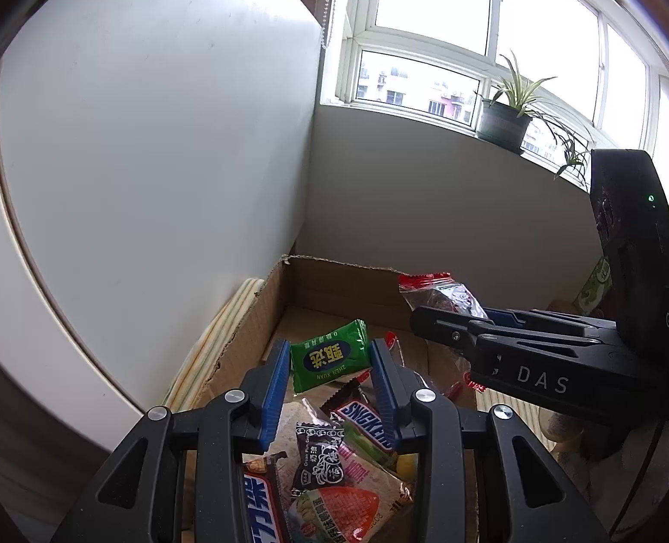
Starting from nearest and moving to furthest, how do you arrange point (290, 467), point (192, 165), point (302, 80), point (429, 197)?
point (290, 467) < point (192, 165) < point (302, 80) < point (429, 197)

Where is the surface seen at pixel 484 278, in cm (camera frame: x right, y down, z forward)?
(47.8, 2.0, 74.7)

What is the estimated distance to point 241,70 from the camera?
0.614ft

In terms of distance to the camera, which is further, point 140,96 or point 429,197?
point 429,197

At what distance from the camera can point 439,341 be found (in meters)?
0.131

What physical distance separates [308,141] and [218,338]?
49.0 cm

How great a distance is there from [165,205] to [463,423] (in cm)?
19.6

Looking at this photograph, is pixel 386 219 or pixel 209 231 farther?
pixel 386 219

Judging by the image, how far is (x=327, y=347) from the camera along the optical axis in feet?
0.380

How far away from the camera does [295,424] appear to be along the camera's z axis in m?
0.144

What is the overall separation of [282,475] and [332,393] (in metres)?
0.102

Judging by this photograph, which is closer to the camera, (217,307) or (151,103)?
(151,103)

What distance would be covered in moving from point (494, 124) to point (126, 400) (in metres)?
0.815

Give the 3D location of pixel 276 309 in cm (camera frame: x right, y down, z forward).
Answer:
(-5.4, 3.6, 24.1)

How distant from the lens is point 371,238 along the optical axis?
72.0cm

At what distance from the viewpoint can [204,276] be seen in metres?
0.224

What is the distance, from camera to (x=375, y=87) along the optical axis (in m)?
1.084

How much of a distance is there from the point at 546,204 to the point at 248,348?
32.65 inches

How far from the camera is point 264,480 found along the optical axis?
9.5cm

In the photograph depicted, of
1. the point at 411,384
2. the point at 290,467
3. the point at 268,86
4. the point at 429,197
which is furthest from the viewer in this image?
the point at 429,197

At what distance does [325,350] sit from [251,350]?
10.4 cm

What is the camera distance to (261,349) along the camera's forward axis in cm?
21.7

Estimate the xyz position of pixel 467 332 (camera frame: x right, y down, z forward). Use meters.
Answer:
(0.062, 0.028, 0.109)
